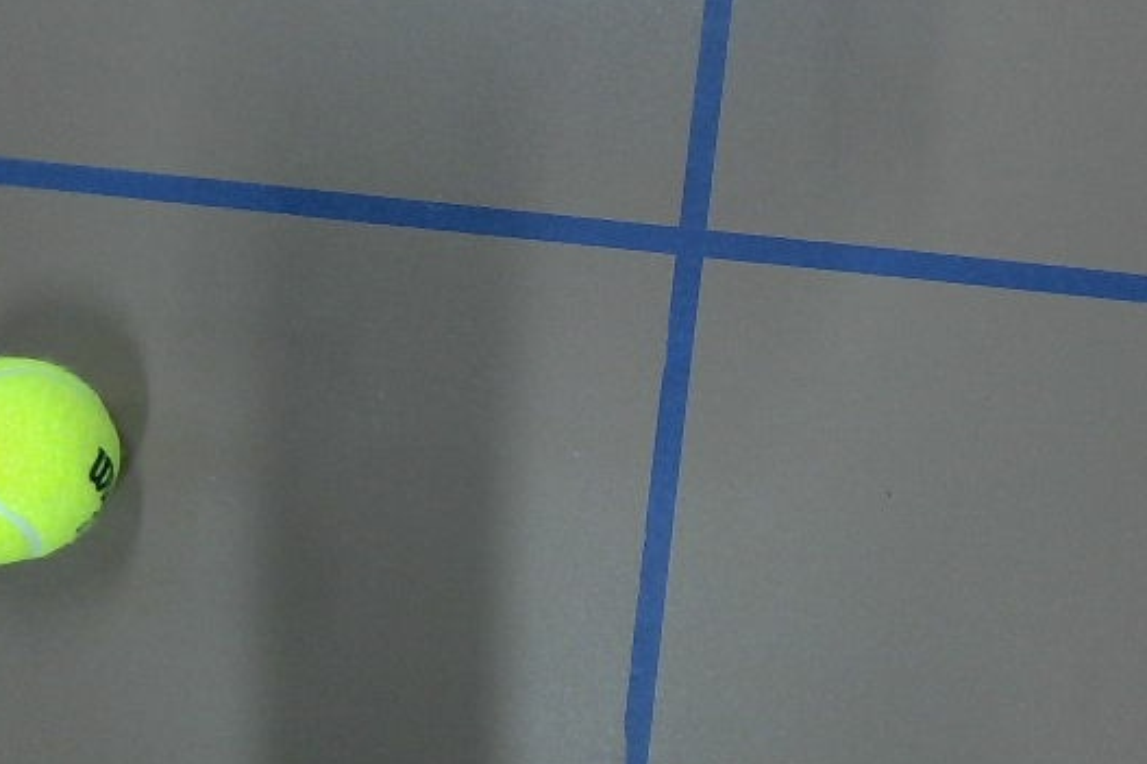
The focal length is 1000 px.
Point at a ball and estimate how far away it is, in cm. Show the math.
Location: (11, 445)
Opposite edges: (11, 358), (11, 562)
Span in the image = 562 - 358 = 204 px
True span ≈ 6.6 cm
Depth = focal length × true span / span in the image = 1000 × 6.6 / 204 = 32.4 cm
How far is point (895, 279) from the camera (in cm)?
36.7
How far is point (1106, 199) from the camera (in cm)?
36.5
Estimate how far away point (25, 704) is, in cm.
37.5
